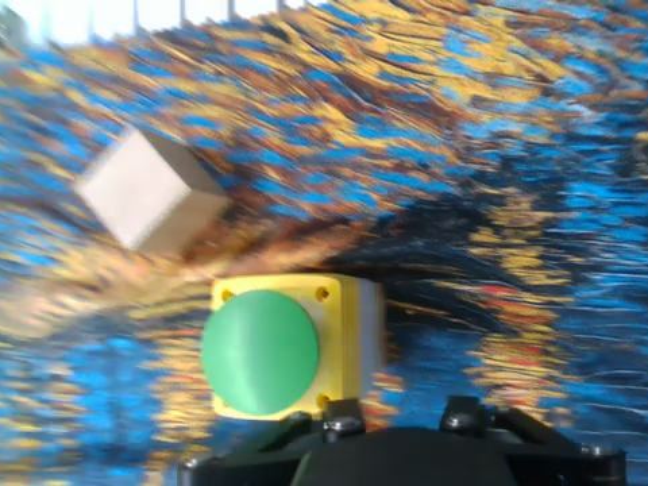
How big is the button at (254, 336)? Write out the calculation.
Actual size ≈ 5.8 cm
Endpoints: (241, 295), (279, 409)
Size in the image = √((279 - 241)² + (409 - 295)²) = 120 px
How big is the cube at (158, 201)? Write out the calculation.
Actual size ≈ 8.3 cm
Endpoints: (106, 149), (194, 237)
Size in the image = √((194 - 106)² + (237 - 149)²) = 124 px
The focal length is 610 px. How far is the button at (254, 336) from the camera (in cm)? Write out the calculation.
Distance from the camera = focal length × actual size / size in the image = 610 × 5.8 / 120 = 29.5 cm
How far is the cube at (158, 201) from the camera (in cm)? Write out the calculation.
Distance from the camera = focal length × actual size / size in the image = 610 × 8.3 / 124 = 40.8 cm
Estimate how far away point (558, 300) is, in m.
0.406
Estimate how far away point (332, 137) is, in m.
0.444
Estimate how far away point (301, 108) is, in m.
0.449
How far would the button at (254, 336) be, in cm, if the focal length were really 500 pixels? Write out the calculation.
Distance from the camera = focal length × actual size / size in the image = 500 × 5.8 / 120 = 24.2 cm
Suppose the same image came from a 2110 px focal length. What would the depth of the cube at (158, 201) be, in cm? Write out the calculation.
Distance from the camera = focal length × actual size / size in the image = 2110 × 8.3 / 124 = 141.2 cm
